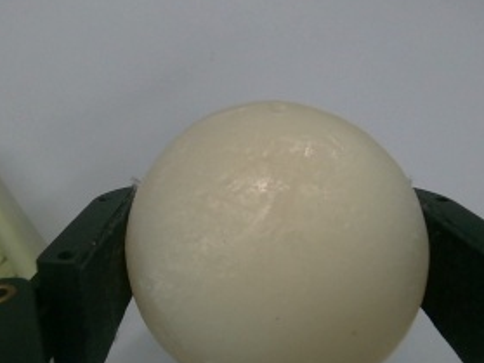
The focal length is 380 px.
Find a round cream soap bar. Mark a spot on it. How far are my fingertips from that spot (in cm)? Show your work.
Where the fingertips would meet: at (259, 214), depth ≈ 11.4 cm
Round cream soap bar: at (280, 249), depth ≈ 6.7 cm
Forward = object depth - fingertip depth = 6.7 - 11.4 = -4.7 cm
Right of the fingertips ≈ 0.0 cm
Down from the fingertips ≈ 0.3 cm
Straight-line distance = sqrt(forward^2 + right^2 + down^2) = sqrt((-4.7)^2 + 0.0^2 + 0.3^2) = 4.7 cm
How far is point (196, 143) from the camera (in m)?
0.08
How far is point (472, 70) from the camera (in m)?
0.23
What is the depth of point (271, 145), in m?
0.07
